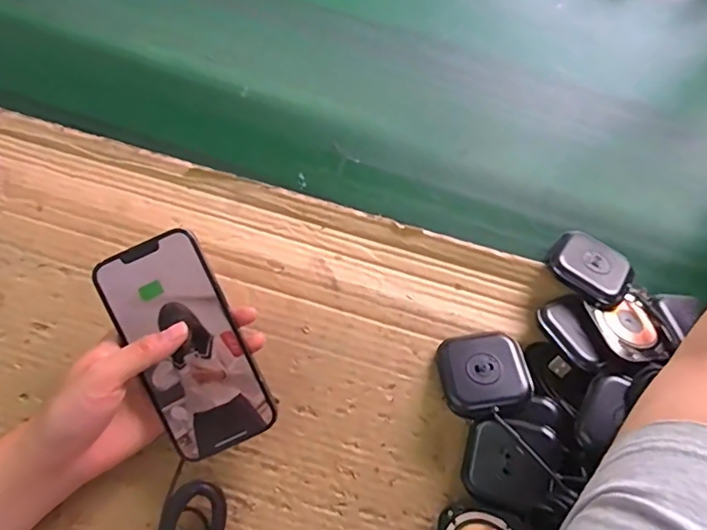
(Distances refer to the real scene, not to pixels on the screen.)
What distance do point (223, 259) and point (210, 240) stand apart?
0.020 meters

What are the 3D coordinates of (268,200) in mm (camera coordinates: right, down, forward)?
(-68, -52, 409)

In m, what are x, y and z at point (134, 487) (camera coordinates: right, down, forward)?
(-0.154, 0.156, 0.355)

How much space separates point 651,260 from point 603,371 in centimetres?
11.5

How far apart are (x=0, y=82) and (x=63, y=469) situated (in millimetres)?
359

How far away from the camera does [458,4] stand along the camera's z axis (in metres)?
0.474

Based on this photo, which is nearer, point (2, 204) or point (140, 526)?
point (140, 526)

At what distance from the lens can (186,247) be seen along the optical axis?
0.330 meters

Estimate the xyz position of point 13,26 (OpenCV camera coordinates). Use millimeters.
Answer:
(-312, -219, 465)

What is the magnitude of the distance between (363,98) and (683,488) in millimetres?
359

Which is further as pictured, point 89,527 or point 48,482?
point 89,527

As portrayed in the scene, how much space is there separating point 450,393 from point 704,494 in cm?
16.2

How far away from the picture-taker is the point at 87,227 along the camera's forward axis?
0.396 m

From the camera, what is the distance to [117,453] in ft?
1.092

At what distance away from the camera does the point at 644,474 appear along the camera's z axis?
0.229m

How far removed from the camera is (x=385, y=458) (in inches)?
14.18

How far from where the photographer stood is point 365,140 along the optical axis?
430mm

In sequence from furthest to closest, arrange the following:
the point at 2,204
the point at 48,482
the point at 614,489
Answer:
the point at 2,204, the point at 48,482, the point at 614,489

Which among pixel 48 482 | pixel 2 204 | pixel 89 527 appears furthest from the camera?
pixel 2 204

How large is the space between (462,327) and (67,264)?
0.997 ft

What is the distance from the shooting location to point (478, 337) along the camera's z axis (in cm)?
37.3

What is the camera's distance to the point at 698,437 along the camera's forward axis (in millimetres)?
230

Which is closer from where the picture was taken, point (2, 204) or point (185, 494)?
point (185, 494)
